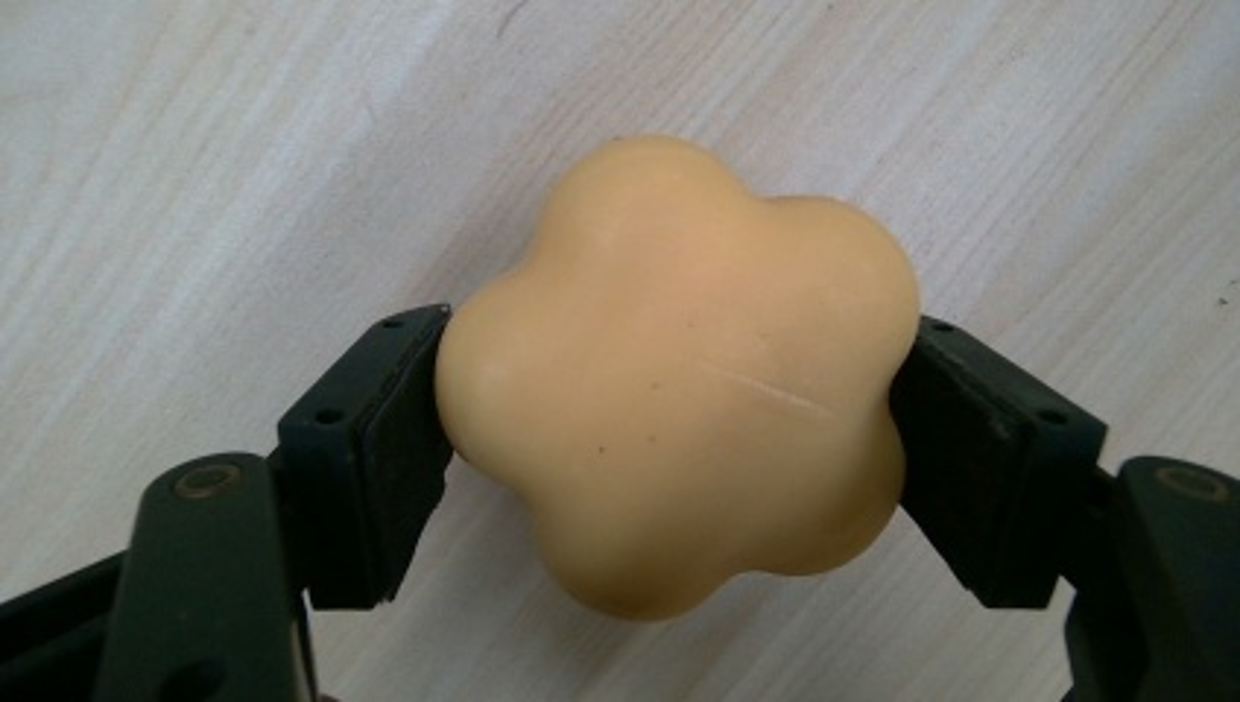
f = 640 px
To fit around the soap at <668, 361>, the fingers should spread 6.4 cm.
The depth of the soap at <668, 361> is 7.7 cm.
